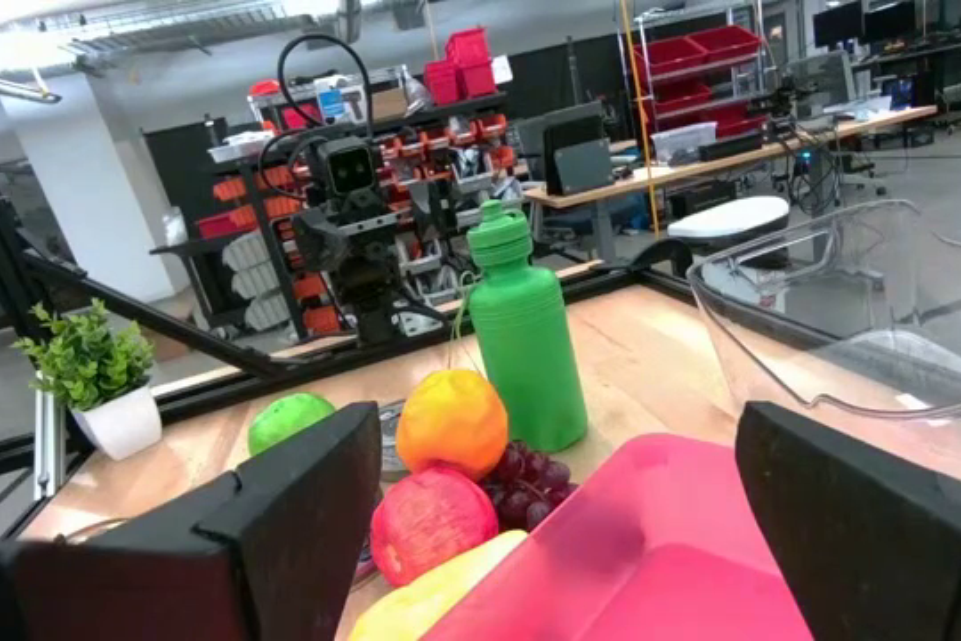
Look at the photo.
Operator: Lateral shift needed to align the end effector with the red apple near column 433, row 519? In meters, please. Tell me briefly.
Robot: Just about 0.047 meters left.
Operator: fingertips—the green bottle near column 516, row 305 distance? In meters, please. Tell me briefly.
Robot: I'd put it at 0.303 meters.
Operator: Along the hand's up/down axis, how far is the red apple near column 433, row 519 from the gripper's pointing line? In meters, please. Tell me briefly.
Robot: Shift 0.146 meters down to line up.
Operator: What forward distance along the gripper's axis separates the fingertips from the red apple near column 433, row 519? In meters, please. Tell me briefly.
Robot: Approx. 0.153 meters.
